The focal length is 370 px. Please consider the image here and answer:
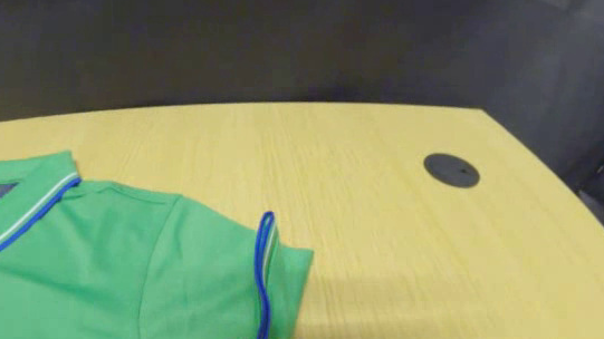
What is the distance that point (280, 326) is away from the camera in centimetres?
16.3

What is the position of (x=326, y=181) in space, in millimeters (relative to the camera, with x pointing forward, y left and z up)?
(279, -19, -10)

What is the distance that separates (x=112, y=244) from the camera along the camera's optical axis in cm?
19.6

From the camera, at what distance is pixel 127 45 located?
1.075 feet

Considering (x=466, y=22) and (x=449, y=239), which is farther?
(x=466, y=22)

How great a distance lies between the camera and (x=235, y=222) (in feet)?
0.754

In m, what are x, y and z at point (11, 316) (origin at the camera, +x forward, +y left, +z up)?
(0.131, 0.157, -0.090)

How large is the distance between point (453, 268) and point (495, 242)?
0.166ft

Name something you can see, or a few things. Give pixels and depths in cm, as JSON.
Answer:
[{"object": "wooden table", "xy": [456, 308], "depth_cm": 17.6}, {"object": "green polo shirt", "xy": [20, 308], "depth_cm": 13.7}]

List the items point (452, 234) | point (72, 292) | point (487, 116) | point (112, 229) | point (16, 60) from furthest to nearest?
point (487, 116) → point (16, 60) → point (452, 234) → point (112, 229) → point (72, 292)

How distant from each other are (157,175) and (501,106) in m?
0.454

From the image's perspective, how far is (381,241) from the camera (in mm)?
223

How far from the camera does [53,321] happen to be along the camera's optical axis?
0.445 ft

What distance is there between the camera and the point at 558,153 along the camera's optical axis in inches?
19.82

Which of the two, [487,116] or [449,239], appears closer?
[449,239]

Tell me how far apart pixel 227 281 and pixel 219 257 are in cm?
2.2

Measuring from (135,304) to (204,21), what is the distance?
0.307 meters

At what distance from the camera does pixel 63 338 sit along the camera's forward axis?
129 millimetres
